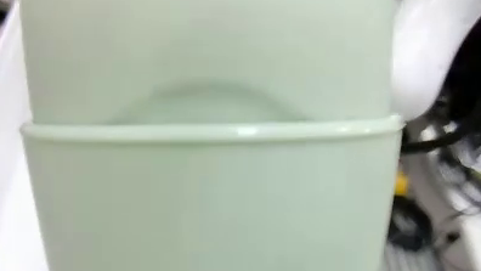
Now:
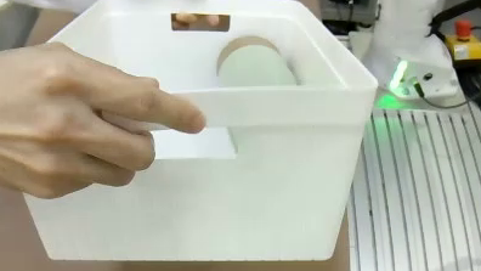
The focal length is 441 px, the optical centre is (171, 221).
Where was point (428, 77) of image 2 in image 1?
hidden
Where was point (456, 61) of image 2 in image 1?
hidden
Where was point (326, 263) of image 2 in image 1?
out of view
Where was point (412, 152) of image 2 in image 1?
out of view
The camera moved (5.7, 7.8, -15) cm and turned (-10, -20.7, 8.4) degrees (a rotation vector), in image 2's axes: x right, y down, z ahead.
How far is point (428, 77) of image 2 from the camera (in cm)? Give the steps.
In image 1: hidden, so can't triangulate
Depth by eye: about 76.5 cm
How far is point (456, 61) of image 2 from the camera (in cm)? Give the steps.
In image 1: hidden, so can't triangulate
Depth by eye: about 78.9 cm
